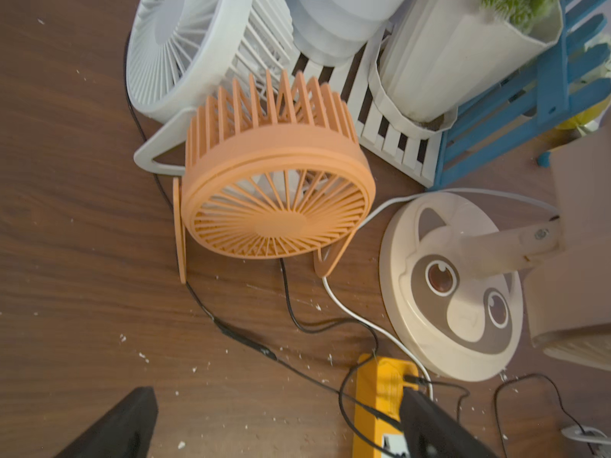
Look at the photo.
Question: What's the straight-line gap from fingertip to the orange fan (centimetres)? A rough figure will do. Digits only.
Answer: 9

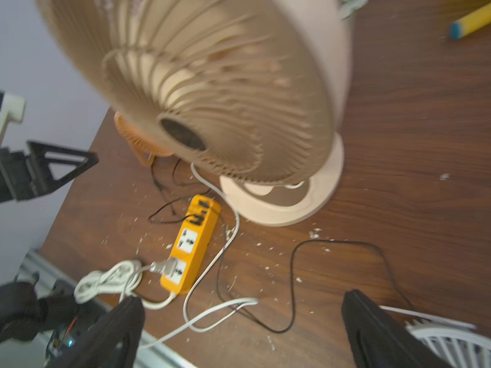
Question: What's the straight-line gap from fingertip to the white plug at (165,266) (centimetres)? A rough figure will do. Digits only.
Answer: 29

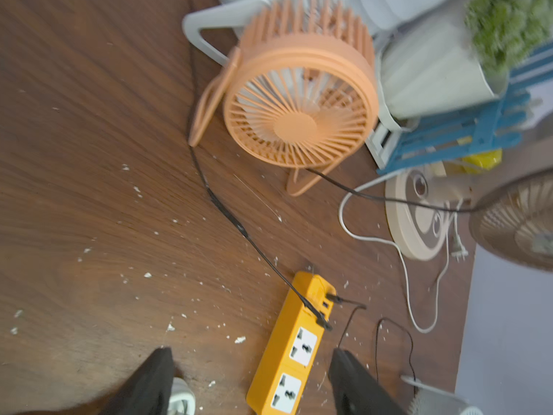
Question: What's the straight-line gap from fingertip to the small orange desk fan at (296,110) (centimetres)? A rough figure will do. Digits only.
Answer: 18

